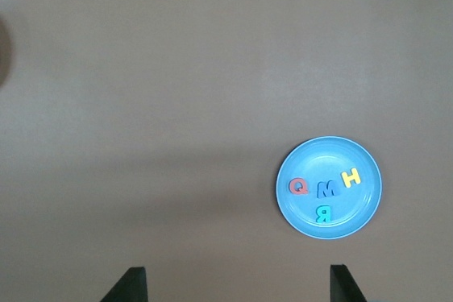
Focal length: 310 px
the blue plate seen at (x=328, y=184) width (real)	0.196 m
